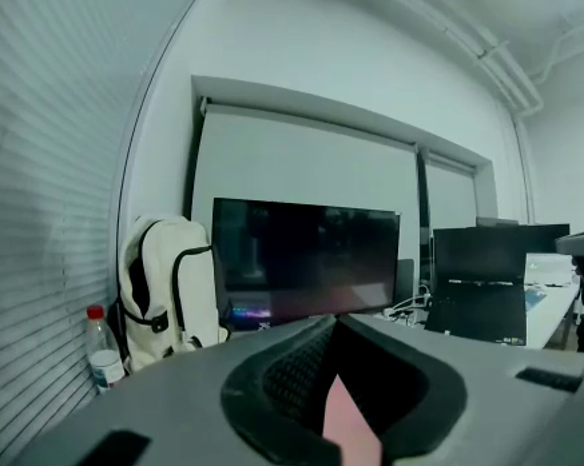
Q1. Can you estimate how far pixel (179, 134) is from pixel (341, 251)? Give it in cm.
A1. 80cm

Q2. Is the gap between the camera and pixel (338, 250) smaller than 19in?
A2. No

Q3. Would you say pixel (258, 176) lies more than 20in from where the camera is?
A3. Yes

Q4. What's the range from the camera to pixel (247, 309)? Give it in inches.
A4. 23in

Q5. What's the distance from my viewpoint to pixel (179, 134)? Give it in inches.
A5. 30in

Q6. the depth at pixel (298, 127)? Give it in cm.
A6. 97cm

